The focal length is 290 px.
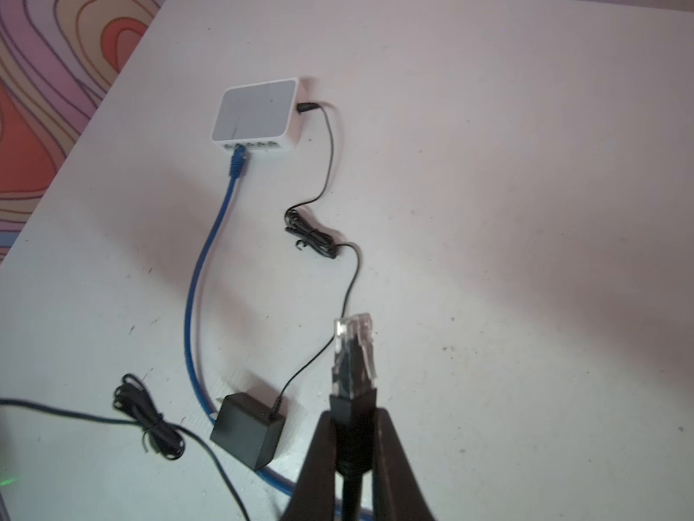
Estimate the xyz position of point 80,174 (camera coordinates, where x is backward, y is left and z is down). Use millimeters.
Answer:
(-452, 411, -125)

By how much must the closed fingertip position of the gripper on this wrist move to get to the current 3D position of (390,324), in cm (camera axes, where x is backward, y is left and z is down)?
(-14.2, -3.5, -0.2)

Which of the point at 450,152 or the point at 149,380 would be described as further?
the point at 149,380

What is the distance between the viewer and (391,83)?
0.294 metres

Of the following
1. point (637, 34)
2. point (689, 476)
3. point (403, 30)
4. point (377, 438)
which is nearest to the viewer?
point (377, 438)

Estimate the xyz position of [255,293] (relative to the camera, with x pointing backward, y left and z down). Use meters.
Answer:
(-0.287, 0.090, 0.030)

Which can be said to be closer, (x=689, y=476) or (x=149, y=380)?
(x=689, y=476)

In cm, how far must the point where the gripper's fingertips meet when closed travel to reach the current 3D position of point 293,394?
17.2

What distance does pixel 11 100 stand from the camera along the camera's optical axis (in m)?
0.446

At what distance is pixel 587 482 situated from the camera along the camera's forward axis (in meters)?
0.174

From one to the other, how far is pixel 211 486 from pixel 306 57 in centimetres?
42.5

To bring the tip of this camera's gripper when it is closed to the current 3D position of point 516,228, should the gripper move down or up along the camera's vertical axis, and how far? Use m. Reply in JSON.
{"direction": "up", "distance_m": 0.073}

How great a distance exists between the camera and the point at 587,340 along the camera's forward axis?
19.0 cm

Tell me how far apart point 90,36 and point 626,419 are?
2.616 ft

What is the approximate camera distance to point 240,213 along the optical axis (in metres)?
0.319

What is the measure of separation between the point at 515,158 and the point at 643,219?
3.61 inches

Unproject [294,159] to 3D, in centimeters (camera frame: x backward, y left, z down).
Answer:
(-31.2, 5.7, -10.0)

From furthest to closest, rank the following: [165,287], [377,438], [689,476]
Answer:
1. [165,287]
2. [689,476]
3. [377,438]

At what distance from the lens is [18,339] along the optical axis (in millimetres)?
403

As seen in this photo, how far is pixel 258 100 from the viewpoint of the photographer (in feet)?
1.052

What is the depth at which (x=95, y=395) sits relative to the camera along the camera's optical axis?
0.329 meters

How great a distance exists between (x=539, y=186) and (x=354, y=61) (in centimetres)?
22.7

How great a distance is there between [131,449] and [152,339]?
10.0 centimetres

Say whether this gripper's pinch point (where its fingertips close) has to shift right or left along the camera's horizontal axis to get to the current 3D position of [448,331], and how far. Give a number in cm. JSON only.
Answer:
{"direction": "right", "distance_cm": 7.7}

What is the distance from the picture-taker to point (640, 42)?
0.224m

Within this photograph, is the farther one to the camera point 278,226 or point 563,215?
point 278,226

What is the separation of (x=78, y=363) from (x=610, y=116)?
579 millimetres
